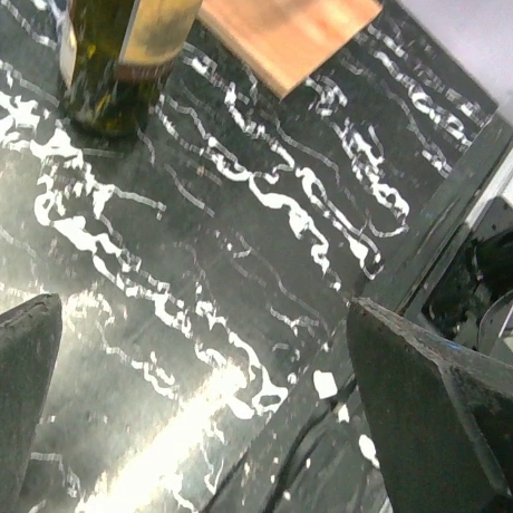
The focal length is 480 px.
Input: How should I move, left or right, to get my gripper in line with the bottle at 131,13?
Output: Left.
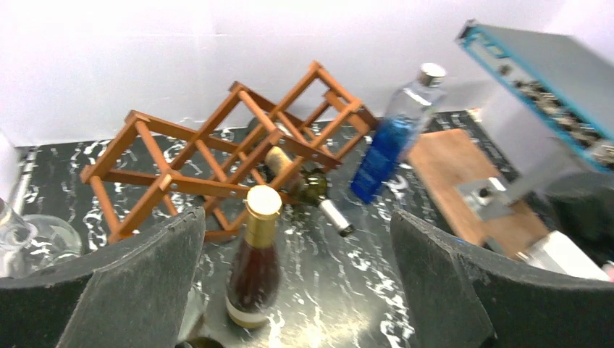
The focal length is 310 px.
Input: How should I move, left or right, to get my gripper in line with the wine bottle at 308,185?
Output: Right.
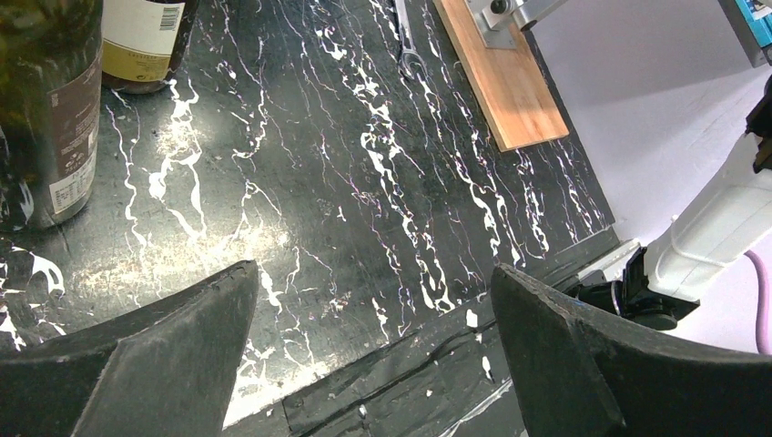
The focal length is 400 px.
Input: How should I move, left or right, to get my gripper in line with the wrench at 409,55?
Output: Right.
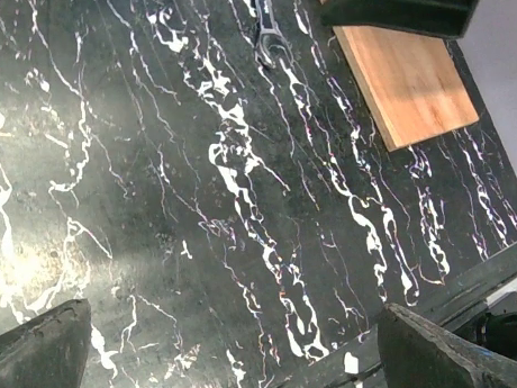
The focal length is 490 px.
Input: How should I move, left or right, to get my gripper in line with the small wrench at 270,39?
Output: Right.
